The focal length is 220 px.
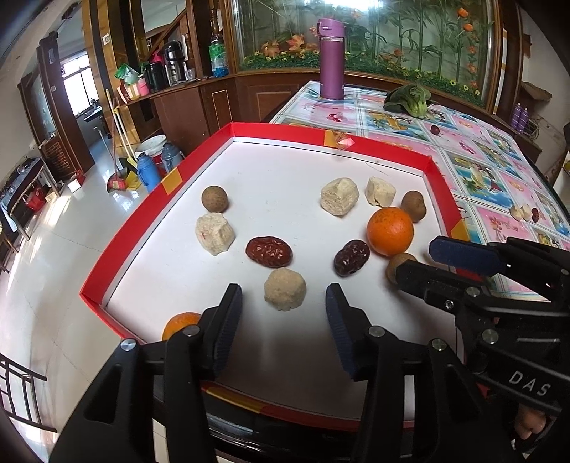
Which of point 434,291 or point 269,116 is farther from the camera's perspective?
point 269,116

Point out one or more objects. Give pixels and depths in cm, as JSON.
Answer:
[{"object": "leafy green vegetable", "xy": [409, 98], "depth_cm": 36.3}, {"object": "orange", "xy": [390, 232], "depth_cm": 12.7}, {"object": "red-rimmed tray", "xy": [171, 182], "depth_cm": 18.6}, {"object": "purple flask", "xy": [331, 61], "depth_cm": 39.4}, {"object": "brown longan", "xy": [393, 265], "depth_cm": 12.3}, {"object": "beige puffed ball", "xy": [285, 289], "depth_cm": 11.9}]

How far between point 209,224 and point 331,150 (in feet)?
0.574

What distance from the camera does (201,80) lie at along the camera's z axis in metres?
1.103

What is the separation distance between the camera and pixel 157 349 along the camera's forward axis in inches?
2.66

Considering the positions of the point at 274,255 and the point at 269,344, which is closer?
the point at 269,344

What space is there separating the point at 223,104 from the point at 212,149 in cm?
129.4

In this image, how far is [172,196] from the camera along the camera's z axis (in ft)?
0.625

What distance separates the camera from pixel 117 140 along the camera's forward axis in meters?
1.481

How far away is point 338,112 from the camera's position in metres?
0.394

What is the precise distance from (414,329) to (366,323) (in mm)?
60

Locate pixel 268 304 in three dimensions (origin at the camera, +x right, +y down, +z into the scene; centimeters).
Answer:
(-0.9, 4.2, 12.8)

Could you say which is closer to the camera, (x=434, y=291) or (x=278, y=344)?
(x=434, y=291)

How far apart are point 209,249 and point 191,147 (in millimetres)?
1573

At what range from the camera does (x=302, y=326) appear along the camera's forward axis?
118 mm

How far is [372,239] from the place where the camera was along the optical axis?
0.138 meters

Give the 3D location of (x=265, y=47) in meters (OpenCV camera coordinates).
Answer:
(-0.105, -1.181, 1.006)

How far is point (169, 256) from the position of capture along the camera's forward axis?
0.508 ft
